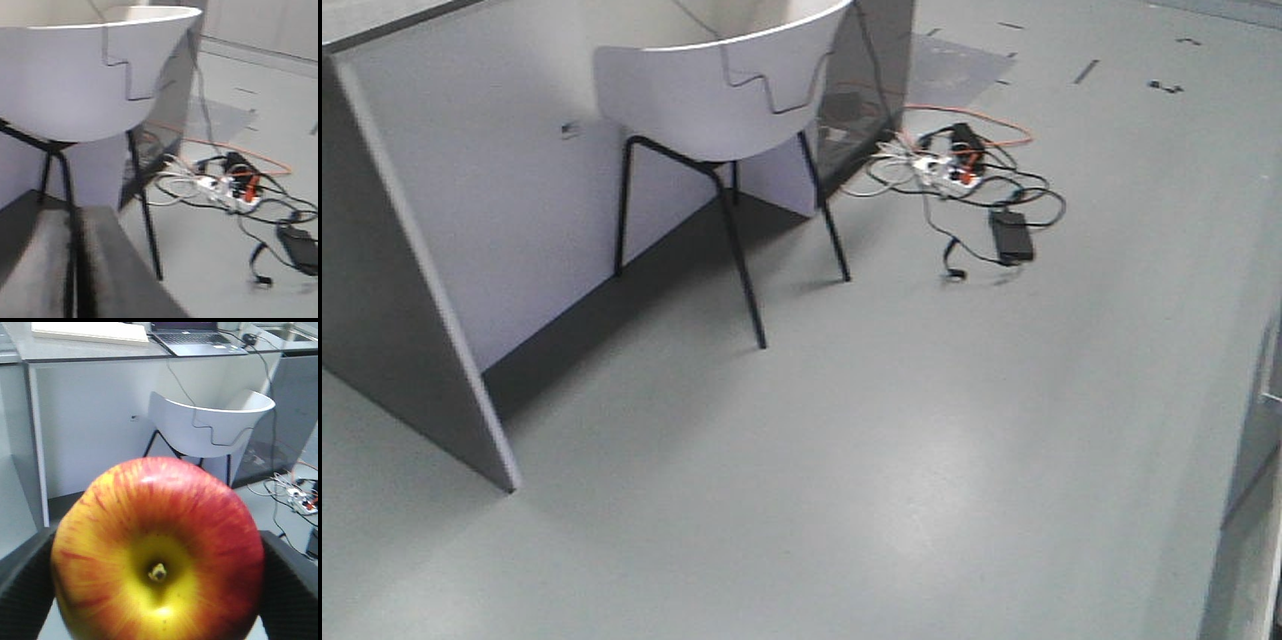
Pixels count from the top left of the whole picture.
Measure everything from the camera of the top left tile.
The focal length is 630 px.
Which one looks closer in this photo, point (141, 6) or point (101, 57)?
point (101, 57)

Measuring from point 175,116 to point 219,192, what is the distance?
327 mm

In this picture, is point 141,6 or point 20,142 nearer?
point 141,6

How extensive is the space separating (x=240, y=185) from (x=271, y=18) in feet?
6.415

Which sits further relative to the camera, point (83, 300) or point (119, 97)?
point (119, 97)

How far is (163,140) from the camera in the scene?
2.353 m

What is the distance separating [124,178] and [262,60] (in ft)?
7.436

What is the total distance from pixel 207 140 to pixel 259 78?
118.6 cm

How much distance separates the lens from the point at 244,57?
4.158 metres

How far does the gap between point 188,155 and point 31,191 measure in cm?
78.3

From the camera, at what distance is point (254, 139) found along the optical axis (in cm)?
292.2

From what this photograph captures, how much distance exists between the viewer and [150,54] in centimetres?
138.6

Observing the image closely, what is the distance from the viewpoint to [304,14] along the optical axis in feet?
12.888

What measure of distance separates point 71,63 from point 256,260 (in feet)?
3.280

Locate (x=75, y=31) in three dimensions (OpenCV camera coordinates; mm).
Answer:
(-163, -253, 1220)

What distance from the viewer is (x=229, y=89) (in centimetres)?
354.6

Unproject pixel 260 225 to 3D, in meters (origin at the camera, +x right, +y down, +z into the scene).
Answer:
(0.330, 0.218, 2.197)

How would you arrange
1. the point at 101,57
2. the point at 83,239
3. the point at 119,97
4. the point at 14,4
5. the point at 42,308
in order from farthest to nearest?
1. the point at 14,4
2. the point at 119,97
3. the point at 101,57
4. the point at 83,239
5. the point at 42,308

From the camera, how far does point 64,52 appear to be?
126.0 cm

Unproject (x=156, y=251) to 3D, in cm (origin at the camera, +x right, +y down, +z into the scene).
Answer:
(-0.8, 25.3, 178.3)

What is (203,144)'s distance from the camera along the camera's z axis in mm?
2773

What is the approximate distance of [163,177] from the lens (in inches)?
94.18

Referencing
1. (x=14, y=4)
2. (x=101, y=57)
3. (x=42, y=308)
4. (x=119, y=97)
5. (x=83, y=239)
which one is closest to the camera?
(x=42, y=308)
